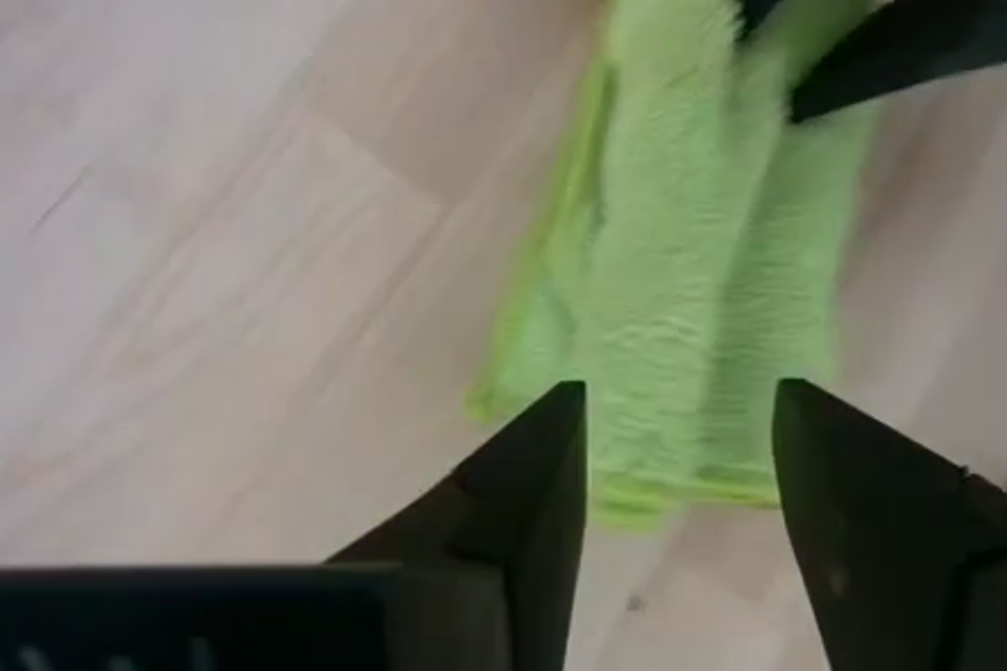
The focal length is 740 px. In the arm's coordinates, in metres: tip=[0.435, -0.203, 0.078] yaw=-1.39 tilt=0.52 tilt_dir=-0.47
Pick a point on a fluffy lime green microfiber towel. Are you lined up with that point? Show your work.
Fluffy lime green microfiber towel: at (672, 298)
Where the gripper would land: (550, 385)
Error right in the image ≈ 0.024 m
Error up in the image ≈ 0.021 m
Image right, in the arm's axes = (cos(yaw), sin(yaw)) = (cos(-1.39), sin(-1.39)) = (0.180, -0.984)
Image up, in the arm's axes = (-sin(yaw), cos(yaw)) = (0.984, 0.180)
Move = error right × image right + error up × image up = 0.024 × (0.180, -0.984) + 0.021 × (0.984, 0.180) = (0.025, -0.020) m
New position = tip + move = (0.435, -0.203) + (0.025, -0.020) = (0.460, -0.223) m
Distance to move = √(0.025² + (-0.020)²) = 0.032 m
Lined up (within 0.02 m)? 0.032 ≥ 0.02, so no
